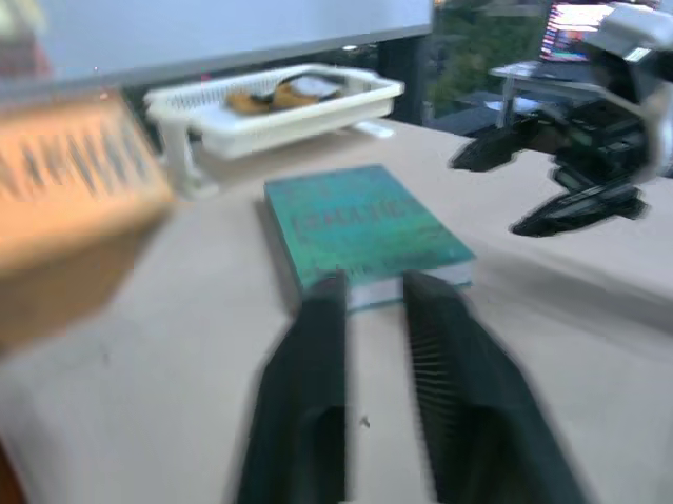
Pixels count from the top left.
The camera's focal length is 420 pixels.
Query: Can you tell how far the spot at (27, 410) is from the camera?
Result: approx. 0.286m
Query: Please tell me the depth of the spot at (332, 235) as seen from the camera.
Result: approx. 0.417m
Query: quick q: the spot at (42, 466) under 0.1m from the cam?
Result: no
